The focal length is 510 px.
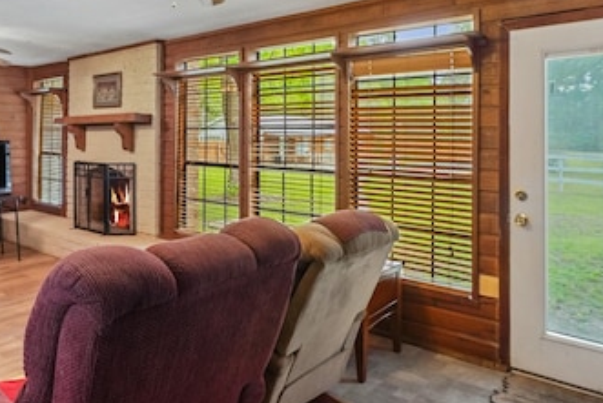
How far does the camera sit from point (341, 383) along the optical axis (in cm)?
305

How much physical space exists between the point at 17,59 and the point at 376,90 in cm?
484

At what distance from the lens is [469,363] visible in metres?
3.38

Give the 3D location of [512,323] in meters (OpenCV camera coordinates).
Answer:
(1.19, 0.68, 3.22)

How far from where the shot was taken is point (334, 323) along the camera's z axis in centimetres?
229

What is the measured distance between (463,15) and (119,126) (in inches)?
142

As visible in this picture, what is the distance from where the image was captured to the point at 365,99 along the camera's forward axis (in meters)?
3.65

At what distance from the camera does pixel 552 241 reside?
3.06 meters

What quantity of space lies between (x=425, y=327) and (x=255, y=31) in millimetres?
2666

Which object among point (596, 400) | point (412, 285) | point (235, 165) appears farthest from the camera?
point (235, 165)

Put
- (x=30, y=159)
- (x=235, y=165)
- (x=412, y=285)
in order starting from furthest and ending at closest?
(x=30, y=159) > (x=235, y=165) > (x=412, y=285)

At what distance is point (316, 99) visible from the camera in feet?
13.0

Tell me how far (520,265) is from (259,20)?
270cm

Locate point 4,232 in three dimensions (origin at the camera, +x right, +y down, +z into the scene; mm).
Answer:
(-3840, 392, 6249)

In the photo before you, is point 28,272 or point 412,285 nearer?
point 412,285

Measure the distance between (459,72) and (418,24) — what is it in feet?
1.55

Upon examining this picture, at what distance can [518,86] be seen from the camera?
120 inches

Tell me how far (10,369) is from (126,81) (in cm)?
323

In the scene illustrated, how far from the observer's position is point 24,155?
263 inches

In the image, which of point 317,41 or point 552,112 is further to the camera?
point 317,41

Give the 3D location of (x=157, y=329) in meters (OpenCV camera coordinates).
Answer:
(-0.33, 0.29, 1.17)

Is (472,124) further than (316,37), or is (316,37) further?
(316,37)

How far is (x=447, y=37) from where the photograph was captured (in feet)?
10.3
